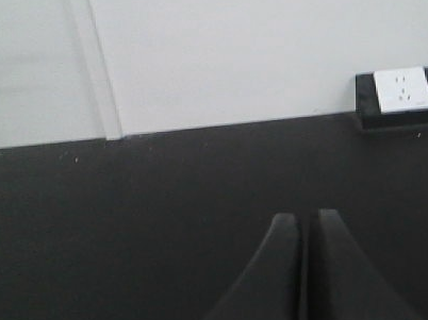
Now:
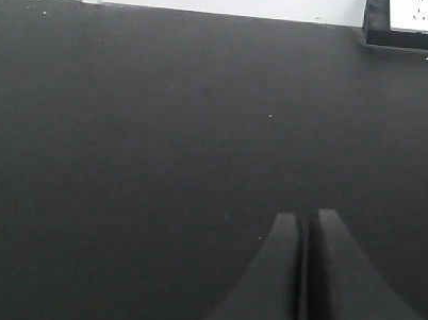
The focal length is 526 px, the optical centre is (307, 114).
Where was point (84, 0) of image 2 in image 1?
[108, 137]
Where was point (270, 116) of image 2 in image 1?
hidden
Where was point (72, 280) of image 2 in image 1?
out of view
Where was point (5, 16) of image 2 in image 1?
[44, 171]
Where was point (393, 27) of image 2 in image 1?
[383, 111]
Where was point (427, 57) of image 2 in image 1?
[418, 133]
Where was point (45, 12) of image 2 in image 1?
[76, 158]
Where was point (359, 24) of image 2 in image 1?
[353, 109]
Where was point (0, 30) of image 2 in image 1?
[43, 187]
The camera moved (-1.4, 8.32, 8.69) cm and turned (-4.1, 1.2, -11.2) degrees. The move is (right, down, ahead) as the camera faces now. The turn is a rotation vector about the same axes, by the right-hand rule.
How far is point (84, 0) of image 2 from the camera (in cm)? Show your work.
In image 1: (108, 137)
Lens distortion: small
With the camera's turn undone = (108, 137) rotated by (4.1, -1.2, 11.2) degrees = (98, 59)
Shift in y = 59 − 0 = 59 px
Pixels from centre = 59 − 114 = -55 px
Depth = (focal length × move down − pixels from centre × move ahead) / shift = (526 × 8.32 − (-55) × 8.69) / 59 = (4376.32 − (-477.95)) / 59 = 4854.27 / 59 = 82.3 cm
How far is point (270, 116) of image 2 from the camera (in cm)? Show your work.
In image 1: hidden, so can't triangulate
Depth by eye ≈ 53.7 cm
